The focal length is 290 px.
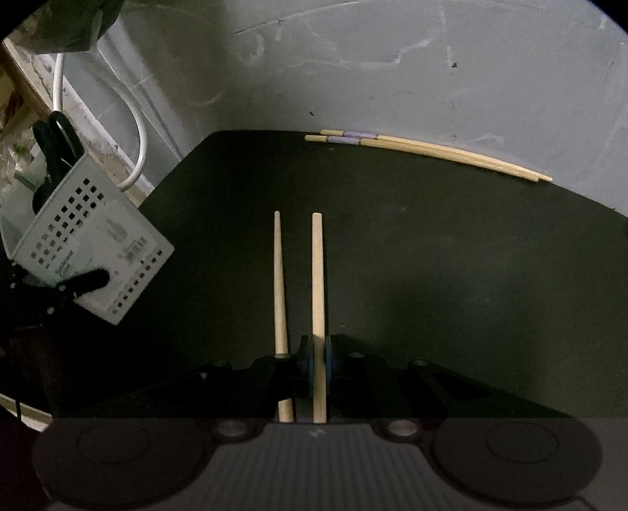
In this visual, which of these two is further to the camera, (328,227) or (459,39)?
(328,227)

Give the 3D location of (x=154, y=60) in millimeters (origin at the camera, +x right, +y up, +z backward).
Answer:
(-241, 306, -295)

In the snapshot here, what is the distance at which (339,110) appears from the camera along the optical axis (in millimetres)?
240

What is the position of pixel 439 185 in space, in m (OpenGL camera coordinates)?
(0.100, 0.069, -0.219)

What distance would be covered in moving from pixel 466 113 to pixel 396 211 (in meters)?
0.096

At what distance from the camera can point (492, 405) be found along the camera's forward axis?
0.198 feet

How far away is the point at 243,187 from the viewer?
29.1cm

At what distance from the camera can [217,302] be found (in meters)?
0.222

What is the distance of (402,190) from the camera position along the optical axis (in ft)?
0.744

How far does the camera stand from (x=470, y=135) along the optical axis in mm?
186

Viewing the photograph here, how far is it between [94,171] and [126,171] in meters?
0.454

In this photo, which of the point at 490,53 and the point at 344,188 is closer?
the point at 490,53

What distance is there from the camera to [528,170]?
17.9 cm

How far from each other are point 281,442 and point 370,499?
0.022m

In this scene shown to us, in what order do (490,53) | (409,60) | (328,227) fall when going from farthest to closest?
1. (328,227)
2. (409,60)
3. (490,53)

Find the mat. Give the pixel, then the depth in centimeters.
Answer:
(471,295), 16.7 centimeters

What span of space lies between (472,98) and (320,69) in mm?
127

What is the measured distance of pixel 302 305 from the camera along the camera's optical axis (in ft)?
0.656
